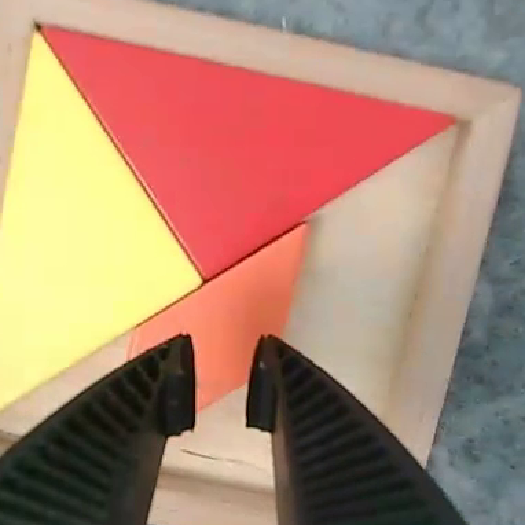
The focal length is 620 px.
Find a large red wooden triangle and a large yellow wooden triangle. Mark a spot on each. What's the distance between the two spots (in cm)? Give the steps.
Large red wooden triangle: at (231, 147), depth ≈ 14.7 cm
Large yellow wooden triangle: at (65, 264), depth ≈ 15.0 cm
Offset across the image ≈ 4.9 cm
Depth offset = 15.0 − 14.7 = 0.3 cm
Straight-line distance = √(offset across the image² + depth offset²) = √(4.9² + 0.3²) = 4.9 cm
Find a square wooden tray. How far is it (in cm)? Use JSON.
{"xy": [476, 246], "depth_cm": 15.3}
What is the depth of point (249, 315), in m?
0.150
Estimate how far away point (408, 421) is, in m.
0.157
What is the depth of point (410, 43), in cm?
15.0
